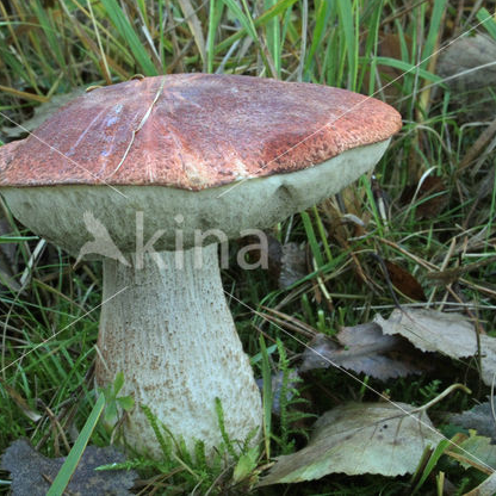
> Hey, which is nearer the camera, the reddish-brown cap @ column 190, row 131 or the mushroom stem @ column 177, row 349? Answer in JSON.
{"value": "reddish-brown cap"}
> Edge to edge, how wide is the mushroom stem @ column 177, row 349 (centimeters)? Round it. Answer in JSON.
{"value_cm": 5}
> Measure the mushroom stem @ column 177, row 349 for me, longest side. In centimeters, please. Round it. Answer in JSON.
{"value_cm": 8}
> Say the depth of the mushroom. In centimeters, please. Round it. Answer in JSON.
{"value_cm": 30}
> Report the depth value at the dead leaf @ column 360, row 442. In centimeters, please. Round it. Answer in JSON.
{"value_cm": 34}
